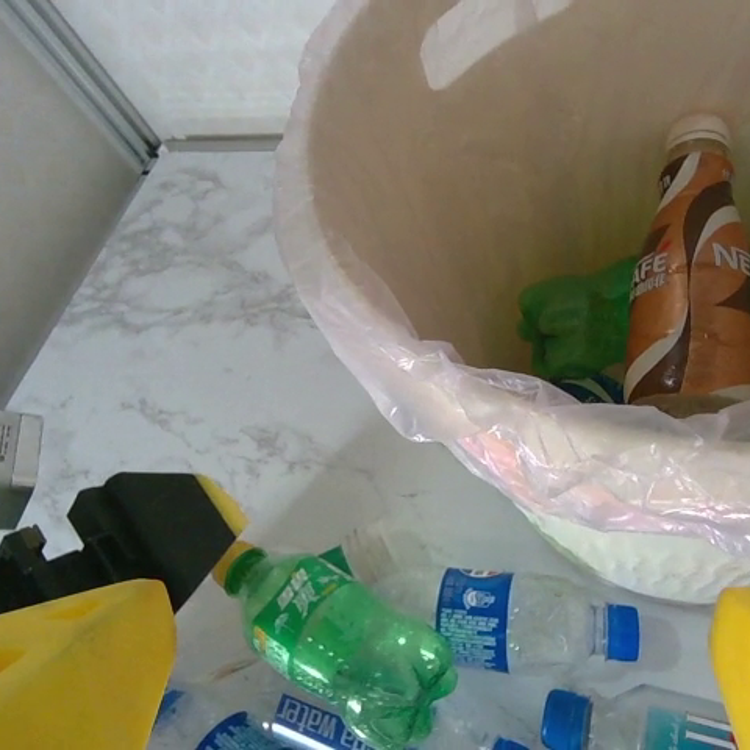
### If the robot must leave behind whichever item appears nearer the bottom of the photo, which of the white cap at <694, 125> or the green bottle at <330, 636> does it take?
The white cap

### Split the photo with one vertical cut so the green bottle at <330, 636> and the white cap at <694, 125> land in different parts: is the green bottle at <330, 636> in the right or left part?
Left

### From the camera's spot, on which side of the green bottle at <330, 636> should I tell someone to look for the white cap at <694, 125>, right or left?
Right

